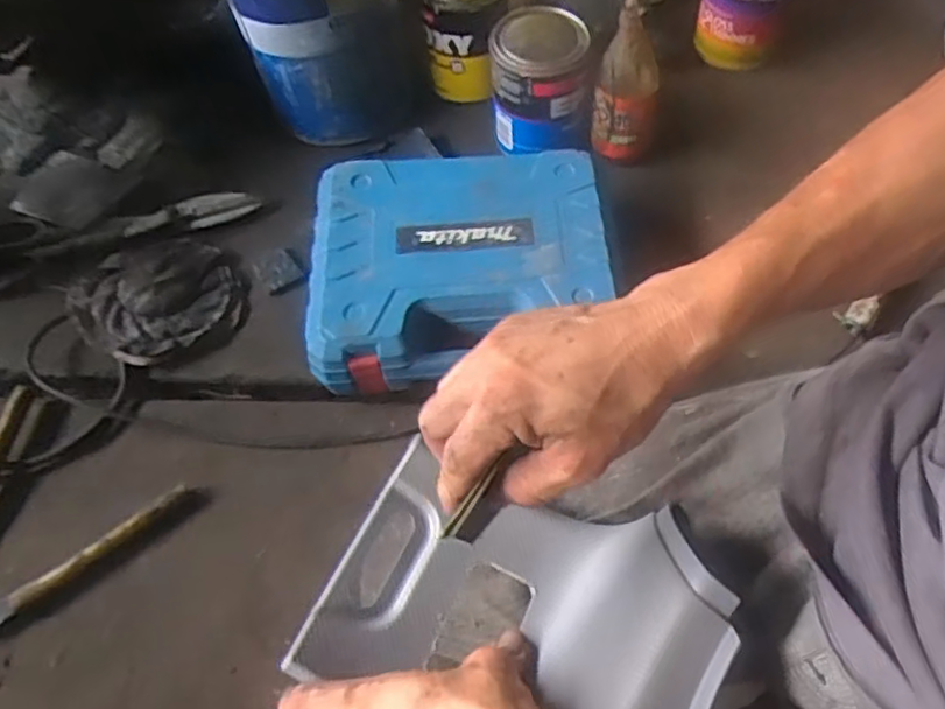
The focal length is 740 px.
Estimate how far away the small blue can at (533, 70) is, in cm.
80.8
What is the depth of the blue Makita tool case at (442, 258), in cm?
71.5
